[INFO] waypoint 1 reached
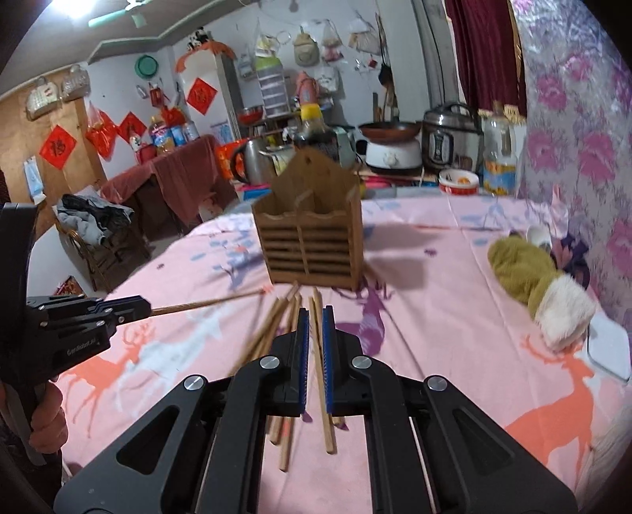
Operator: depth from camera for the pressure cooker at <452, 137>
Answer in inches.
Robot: 27.1 inches
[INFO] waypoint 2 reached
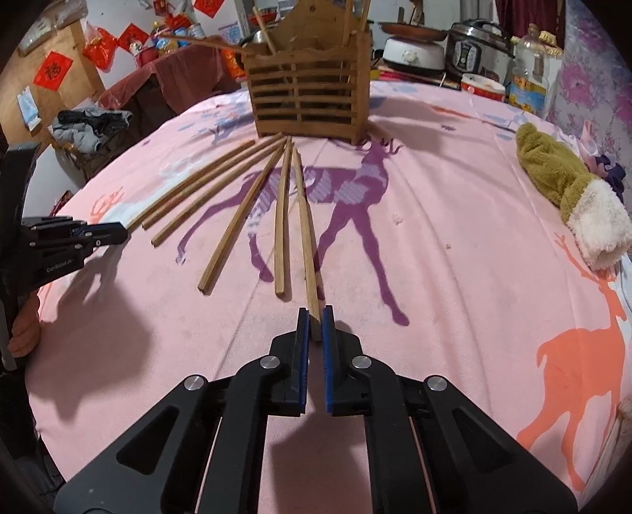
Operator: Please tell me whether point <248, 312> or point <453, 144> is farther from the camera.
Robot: Point <453, 144>
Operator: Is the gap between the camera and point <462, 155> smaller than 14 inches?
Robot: Yes
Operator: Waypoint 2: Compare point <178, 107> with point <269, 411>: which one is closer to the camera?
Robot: Point <269, 411>
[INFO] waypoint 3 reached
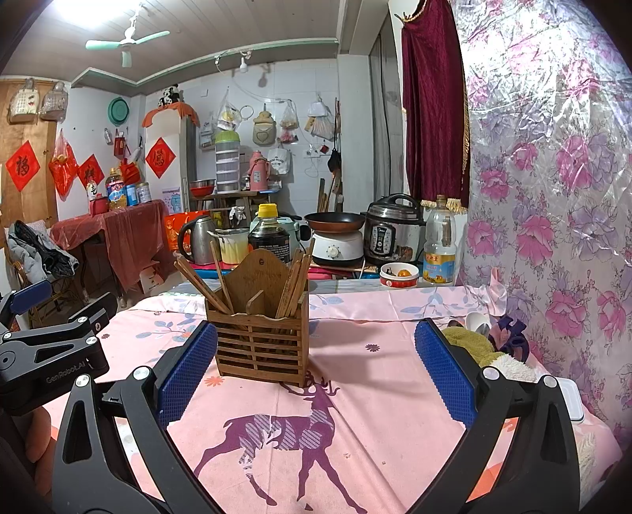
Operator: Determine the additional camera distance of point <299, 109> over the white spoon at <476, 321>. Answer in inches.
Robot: 69.4 inches
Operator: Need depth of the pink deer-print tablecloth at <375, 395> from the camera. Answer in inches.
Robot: 11.5 inches
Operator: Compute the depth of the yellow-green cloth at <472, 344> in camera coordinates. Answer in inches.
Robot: 11.9 inches
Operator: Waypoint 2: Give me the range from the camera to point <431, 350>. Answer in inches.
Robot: 4.3 inches
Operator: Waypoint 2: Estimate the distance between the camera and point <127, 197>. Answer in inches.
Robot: 9.8 inches
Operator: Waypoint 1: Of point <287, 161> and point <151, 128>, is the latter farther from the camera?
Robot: Yes
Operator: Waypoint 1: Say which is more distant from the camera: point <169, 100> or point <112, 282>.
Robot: Point <169, 100>
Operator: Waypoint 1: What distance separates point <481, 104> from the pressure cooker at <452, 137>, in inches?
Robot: 10.4 inches
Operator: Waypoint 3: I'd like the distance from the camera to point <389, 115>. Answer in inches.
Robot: 79.9 inches
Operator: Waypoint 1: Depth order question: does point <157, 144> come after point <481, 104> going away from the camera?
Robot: Yes
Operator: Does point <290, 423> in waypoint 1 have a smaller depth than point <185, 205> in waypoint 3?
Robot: Yes
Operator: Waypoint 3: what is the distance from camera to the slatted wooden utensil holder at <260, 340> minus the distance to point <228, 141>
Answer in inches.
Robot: -64.4 inches
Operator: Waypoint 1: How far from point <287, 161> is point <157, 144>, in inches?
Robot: 49.2 inches
